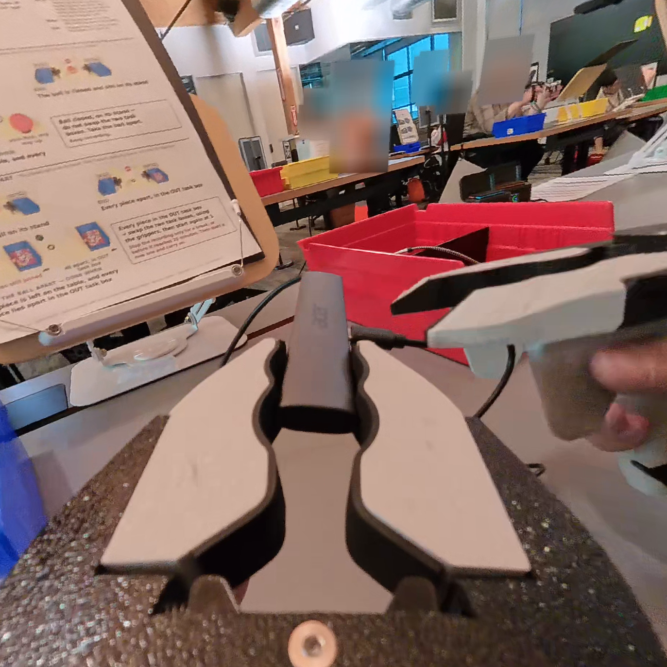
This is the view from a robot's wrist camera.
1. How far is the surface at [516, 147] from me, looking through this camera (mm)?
about 3255 millimeters
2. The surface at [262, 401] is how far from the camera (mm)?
about 96 millimeters
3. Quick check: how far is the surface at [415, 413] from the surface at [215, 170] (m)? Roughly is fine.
about 0.47 meters
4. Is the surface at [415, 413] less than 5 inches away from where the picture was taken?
yes
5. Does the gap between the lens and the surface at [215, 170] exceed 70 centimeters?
no
